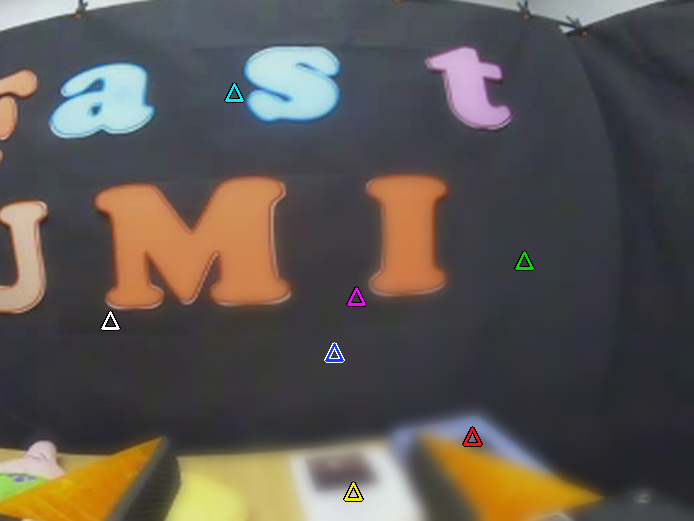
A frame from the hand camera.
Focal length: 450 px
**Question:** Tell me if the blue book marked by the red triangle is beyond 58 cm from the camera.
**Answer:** Yes.

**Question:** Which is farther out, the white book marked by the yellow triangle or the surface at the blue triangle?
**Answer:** I'd go with the surface at the blue triangle.

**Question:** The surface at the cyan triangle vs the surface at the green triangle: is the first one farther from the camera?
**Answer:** No.

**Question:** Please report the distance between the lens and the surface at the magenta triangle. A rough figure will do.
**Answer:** Its depth is about 93 cm.

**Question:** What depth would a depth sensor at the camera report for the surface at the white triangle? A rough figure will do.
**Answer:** Close to 82 cm.

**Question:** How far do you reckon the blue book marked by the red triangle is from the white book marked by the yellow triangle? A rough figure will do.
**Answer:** Looks like 29 cm.

